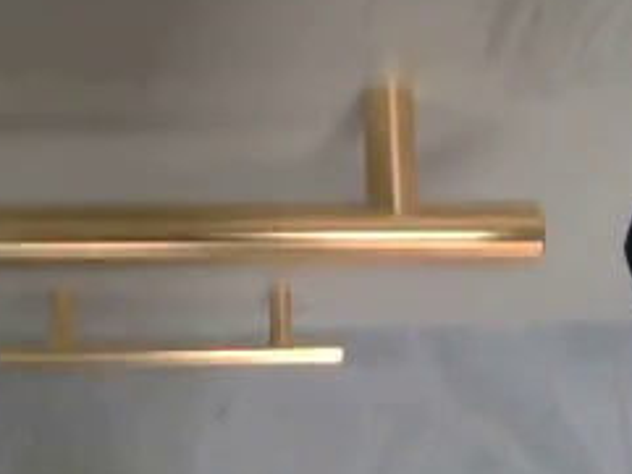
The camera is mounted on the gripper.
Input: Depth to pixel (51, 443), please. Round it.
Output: 50 centimeters
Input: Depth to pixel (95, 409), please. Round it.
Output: 50 centimeters
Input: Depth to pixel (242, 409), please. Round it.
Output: 51 centimeters
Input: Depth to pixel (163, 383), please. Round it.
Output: 51 centimeters
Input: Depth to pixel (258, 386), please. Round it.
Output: 52 centimeters
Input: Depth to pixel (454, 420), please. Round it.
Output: 52 centimeters
